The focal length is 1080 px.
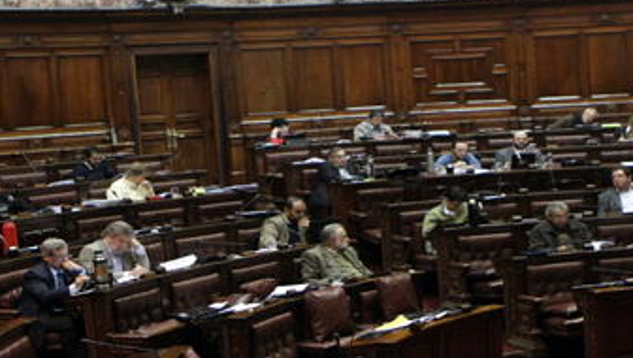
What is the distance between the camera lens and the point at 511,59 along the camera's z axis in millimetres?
16157

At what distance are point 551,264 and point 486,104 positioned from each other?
763cm

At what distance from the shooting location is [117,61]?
14523 millimetres

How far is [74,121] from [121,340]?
7.85 m

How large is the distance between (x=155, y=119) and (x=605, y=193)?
7007mm

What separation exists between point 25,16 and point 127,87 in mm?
1682

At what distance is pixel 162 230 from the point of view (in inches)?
357

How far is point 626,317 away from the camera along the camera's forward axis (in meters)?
8.08

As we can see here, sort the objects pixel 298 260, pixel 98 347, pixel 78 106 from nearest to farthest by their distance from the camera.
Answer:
1. pixel 98 347
2. pixel 298 260
3. pixel 78 106

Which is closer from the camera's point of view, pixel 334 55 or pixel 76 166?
pixel 76 166

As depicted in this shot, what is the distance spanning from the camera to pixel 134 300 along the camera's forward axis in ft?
24.2

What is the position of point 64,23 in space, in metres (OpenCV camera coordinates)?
(-3.34, -2.06, 14.13)

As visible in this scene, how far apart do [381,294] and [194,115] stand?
784 centimetres

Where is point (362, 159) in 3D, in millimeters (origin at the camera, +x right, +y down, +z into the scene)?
(549, -239, 12973)

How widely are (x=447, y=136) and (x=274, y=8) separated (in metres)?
3.22

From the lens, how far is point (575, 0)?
52.6ft

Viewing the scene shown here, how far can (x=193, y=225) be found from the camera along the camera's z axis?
10.1m

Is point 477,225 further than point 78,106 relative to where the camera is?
No

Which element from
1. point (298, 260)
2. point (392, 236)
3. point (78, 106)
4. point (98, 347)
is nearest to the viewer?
point (98, 347)

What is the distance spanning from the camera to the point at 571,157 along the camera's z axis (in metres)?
12.7

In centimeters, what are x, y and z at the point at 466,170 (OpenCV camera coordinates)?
(159, -9, 1159)

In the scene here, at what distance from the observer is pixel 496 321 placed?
7789 mm
